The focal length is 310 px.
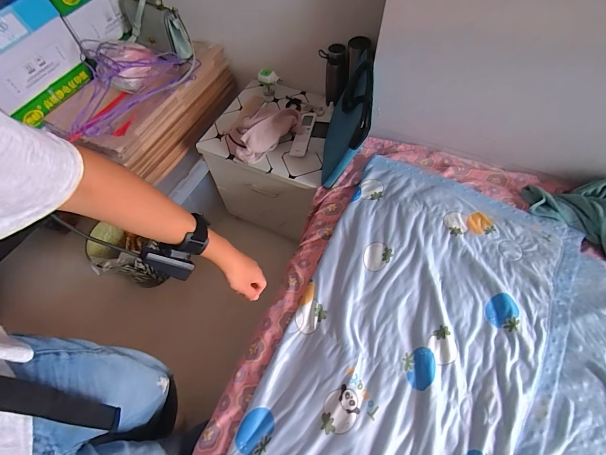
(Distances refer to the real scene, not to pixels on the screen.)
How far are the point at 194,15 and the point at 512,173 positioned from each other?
1365 mm

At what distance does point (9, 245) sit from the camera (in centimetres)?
122.4

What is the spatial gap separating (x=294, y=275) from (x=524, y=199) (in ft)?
2.02

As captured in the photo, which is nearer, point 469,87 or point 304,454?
point 304,454

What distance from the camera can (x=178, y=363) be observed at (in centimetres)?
142.8

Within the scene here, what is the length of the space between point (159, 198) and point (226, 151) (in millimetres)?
668

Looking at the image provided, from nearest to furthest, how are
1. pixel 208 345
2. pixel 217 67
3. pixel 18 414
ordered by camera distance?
pixel 18 414 < pixel 217 67 < pixel 208 345

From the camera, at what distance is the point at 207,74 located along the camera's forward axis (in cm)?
110.9

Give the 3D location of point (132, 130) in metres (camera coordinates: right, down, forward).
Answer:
(-0.522, -0.297, 0.963)

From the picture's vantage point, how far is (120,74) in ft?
3.26

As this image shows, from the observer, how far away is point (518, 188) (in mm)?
836

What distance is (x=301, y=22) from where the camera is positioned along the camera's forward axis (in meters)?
1.33

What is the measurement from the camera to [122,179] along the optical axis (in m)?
0.34

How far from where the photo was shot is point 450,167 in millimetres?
871

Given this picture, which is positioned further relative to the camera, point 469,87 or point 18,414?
point 469,87

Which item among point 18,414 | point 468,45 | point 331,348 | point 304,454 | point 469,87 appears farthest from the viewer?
point 469,87

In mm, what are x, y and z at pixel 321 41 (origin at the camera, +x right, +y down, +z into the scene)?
(81, -811, 1369)

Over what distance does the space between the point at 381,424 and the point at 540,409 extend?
300mm

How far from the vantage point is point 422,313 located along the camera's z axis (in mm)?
679

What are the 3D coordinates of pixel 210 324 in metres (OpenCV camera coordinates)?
(-0.436, 0.456, 1.474)

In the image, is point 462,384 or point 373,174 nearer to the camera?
point 462,384

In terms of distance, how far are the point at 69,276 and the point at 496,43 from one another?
170.9cm

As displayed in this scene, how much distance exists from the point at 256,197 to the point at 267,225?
0.17 meters
